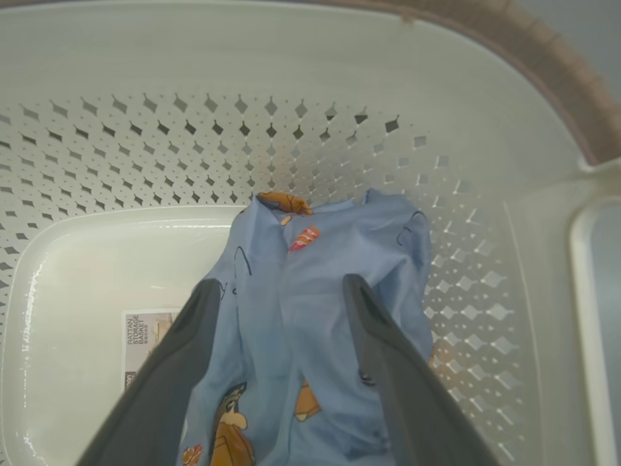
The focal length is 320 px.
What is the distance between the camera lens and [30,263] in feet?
0.563

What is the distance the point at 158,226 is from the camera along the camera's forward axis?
19.4 centimetres

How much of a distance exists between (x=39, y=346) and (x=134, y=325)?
2.14 inches

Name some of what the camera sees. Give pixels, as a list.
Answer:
- side handle [593, 259]
- printed label [145, 342]
- blue clothes [314, 292]

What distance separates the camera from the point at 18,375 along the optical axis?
6.22 inches

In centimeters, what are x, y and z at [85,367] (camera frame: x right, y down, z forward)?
(-13.1, 7.9, 16.7)

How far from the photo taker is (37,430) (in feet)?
0.506

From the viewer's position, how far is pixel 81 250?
0.588ft

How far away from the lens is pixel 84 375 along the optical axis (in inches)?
6.55

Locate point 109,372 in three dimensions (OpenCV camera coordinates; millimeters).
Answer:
(-118, 82, 170)

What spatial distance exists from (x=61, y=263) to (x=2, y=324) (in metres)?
0.047

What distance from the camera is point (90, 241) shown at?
181mm

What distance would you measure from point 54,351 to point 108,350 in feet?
0.100

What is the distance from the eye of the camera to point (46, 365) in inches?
6.37

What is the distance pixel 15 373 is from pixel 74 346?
0.036 meters
